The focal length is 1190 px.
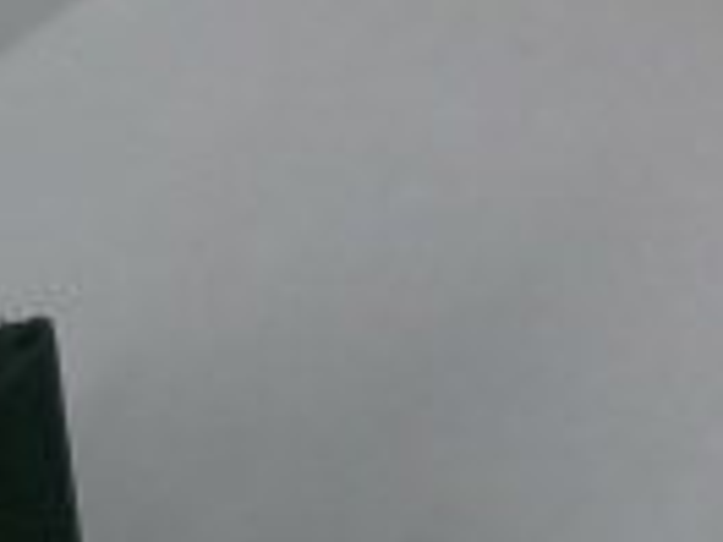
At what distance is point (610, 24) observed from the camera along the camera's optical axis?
18.9 cm

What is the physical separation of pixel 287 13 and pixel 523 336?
0.070 m

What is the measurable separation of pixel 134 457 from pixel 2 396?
0.208 feet

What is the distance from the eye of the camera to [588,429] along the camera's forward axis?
0.471 feet

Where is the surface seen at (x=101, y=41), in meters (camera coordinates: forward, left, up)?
(0.186, 0.038, 0.034)

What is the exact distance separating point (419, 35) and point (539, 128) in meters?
0.026

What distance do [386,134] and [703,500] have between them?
70 mm

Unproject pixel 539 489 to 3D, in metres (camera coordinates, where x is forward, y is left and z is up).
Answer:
(0.139, -0.021, -0.026)

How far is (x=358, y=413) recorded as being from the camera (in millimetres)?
146

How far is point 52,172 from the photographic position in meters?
0.170

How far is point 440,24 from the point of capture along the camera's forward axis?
18.9cm

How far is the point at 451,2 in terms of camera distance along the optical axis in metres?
0.192

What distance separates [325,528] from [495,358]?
3.1 centimetres

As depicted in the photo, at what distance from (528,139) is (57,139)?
66 mm

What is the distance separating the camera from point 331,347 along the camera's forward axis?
15.2cm

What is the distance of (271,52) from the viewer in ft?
0.608

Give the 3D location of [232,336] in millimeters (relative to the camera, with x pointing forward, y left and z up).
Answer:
(153, 15, -8)

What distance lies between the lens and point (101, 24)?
0.189 m
